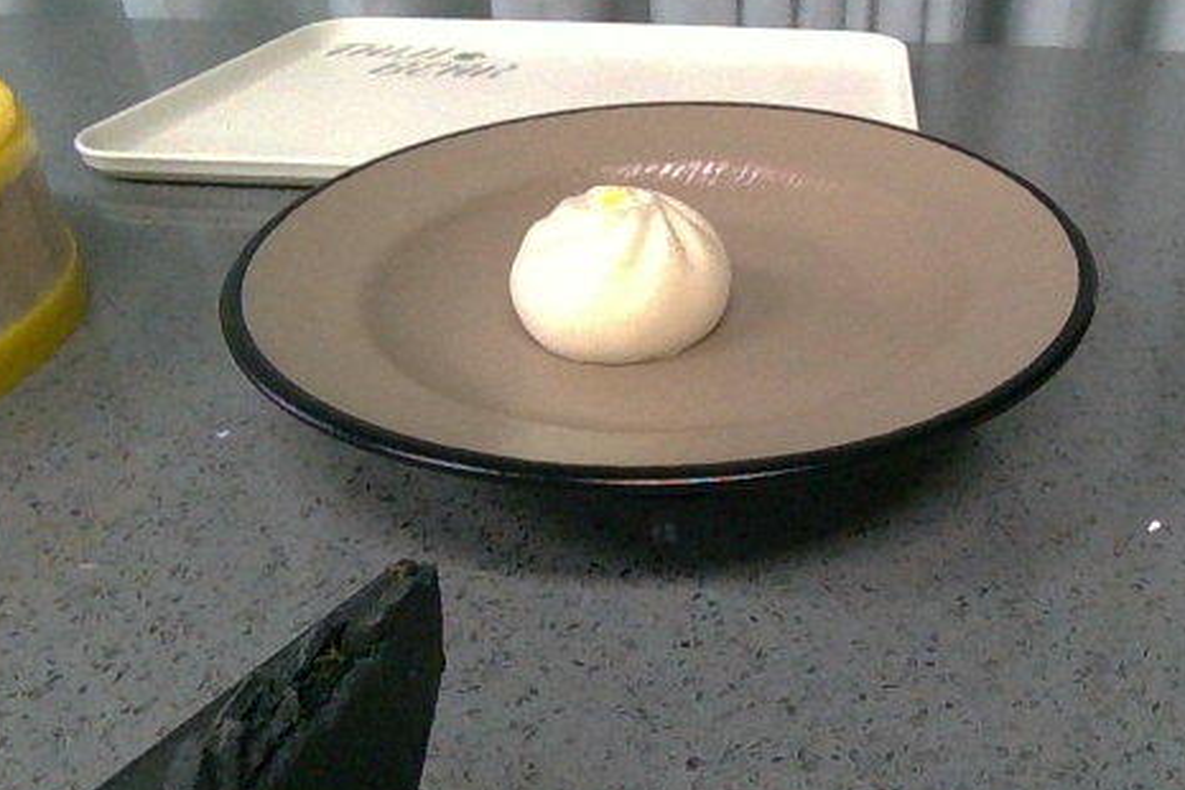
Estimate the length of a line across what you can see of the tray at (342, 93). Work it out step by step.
Real size ≈ 42.5 cm
Edge pixels: (103, 120), (902, 49)
Size in pixels = √((902 − 103)² + (120 − 49)²) = 802 px
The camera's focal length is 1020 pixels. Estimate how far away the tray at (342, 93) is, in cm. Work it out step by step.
Distance = focal length × real size ÷ size in pixels = 1020 × 42.5 ÷ 802 = 54.1 cm
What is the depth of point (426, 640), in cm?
9.5
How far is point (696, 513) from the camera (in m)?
0.250
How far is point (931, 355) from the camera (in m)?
0.248
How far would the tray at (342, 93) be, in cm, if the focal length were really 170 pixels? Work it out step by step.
Distance = focal length × real size ÷ size in pixels = 170 × 42.5 ÷ 802 = 9.0 cm
